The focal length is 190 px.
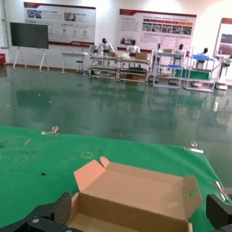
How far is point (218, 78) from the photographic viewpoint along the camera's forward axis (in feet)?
17.163

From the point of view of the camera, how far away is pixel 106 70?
583.8 cm

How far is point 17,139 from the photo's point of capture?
0.745 metres

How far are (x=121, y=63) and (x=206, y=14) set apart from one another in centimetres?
269.1

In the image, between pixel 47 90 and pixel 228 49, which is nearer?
pixel 47 90

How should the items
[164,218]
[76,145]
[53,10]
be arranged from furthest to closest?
[53,10] > [76,145] > [164,218]

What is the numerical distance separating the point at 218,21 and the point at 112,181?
5.976 m

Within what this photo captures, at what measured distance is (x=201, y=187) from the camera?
536mm

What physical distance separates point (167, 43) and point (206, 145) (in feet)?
13.524

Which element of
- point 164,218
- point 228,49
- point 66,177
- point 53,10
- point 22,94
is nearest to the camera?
point 164,218

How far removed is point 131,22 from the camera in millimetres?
5541

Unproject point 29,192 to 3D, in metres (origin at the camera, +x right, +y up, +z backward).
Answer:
(-0.216, -0.194, -0.484)

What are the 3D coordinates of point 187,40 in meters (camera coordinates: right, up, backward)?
(2.084, 2.184, -5.367)

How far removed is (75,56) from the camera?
6.103m

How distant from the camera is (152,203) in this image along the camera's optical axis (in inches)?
16.83

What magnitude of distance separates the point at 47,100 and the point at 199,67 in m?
4.074

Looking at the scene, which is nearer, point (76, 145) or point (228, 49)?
point (76, 145)

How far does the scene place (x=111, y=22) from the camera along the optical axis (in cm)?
564.8

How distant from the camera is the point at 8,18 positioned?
6.109 metres

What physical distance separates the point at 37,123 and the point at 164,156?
2341mm

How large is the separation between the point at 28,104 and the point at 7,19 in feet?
14.283

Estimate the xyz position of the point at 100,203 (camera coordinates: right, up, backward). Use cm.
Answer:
(-3.4, -19.0, -41.3)
